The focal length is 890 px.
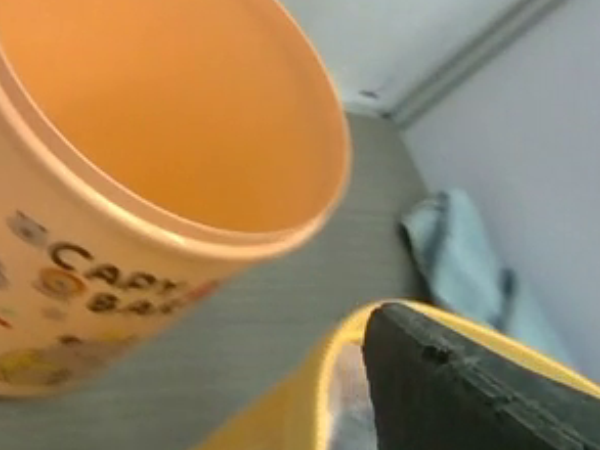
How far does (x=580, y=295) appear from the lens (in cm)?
98.3

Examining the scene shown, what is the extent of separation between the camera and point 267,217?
0.522 metres

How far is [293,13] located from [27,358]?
51.9cm

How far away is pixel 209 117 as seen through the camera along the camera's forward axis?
1.933 ft

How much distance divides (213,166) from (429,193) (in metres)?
0.529

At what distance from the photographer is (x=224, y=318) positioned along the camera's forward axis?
738 millimetres

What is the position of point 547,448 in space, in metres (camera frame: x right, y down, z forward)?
(0.023, 0.022, 0.093)

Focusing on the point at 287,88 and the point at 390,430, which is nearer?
the point at 390,430

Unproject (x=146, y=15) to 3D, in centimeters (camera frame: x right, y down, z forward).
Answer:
(-10.0, -13.7, 56.8)

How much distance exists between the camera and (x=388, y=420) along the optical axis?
0.141m

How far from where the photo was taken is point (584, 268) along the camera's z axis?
0.983 m

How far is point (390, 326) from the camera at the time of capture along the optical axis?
0.141 m

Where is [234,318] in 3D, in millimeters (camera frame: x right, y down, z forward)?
(-57, 78, 748)

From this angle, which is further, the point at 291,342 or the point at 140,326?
the point at 291,342

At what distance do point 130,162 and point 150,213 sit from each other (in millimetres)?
247

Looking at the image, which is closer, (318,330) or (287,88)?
(287,88)

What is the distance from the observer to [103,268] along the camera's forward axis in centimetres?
42.2

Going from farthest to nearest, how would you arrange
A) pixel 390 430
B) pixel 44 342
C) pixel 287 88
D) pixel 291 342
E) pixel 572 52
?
pixel 572 52, pixel 291 342, pixel 287 88, pixel 44 342, pixel 390 430

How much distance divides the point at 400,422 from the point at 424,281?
833 mm

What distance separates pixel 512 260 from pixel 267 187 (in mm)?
556

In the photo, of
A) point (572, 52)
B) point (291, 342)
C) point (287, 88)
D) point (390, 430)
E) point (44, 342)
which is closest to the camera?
point (390, 430)

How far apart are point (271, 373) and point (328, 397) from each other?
1.400 ft

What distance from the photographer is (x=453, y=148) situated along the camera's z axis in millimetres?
1093
